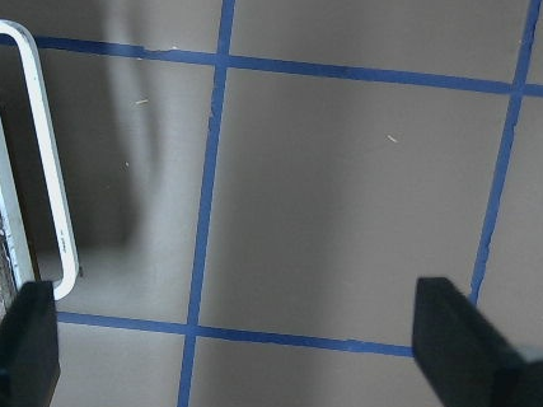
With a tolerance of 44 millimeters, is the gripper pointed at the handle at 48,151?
no
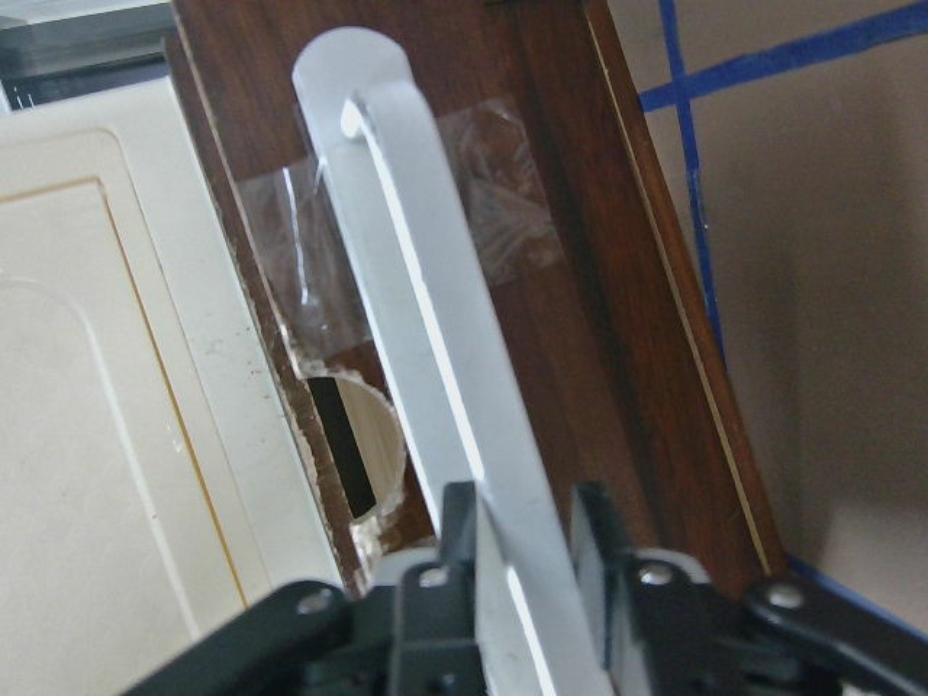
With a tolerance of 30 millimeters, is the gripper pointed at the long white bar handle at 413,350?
no
